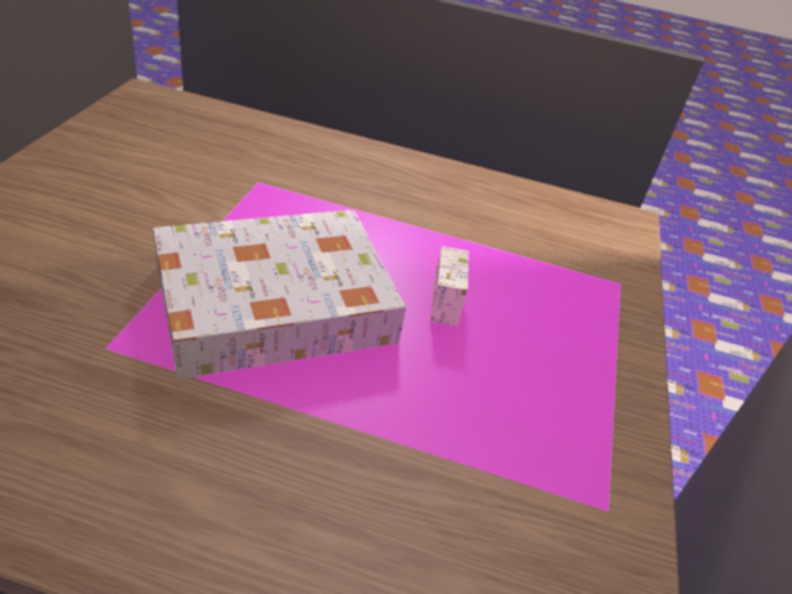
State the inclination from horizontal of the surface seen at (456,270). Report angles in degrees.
0
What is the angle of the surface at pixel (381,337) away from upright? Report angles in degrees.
0
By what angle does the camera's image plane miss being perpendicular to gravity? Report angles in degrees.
50
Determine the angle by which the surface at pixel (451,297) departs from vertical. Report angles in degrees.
0
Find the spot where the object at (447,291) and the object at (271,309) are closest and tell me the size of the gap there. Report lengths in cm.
4.5
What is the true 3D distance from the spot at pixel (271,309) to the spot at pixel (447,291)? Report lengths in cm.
18.4
